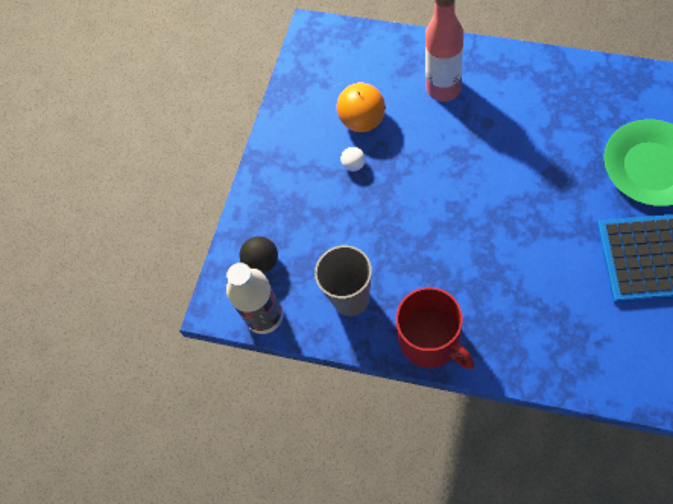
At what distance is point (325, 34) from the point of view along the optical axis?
1340mm

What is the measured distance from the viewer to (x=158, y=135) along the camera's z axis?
2220 millimetres

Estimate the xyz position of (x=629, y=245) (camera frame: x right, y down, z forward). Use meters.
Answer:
(0.435, -0.009, 1.097)

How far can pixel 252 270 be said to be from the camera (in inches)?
40.32

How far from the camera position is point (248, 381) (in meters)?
1.893

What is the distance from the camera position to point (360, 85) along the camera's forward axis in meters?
1.202

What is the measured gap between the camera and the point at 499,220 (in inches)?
45.43

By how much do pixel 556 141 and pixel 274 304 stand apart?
52.4cm

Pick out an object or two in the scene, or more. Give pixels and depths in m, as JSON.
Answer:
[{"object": "ball", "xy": [259, 254], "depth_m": 1.119}, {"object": "bottle", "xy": [254, 299], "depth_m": 1.018}, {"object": "mug", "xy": [432, 328], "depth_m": 1.094}]

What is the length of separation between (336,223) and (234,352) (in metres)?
0.837

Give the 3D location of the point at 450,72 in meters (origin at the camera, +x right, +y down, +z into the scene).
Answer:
(0.180, -0.286, 1.182)

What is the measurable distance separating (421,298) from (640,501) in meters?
0.958

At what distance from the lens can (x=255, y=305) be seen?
1.026 metres

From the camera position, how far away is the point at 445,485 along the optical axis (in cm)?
173.9

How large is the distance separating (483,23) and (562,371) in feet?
4.889
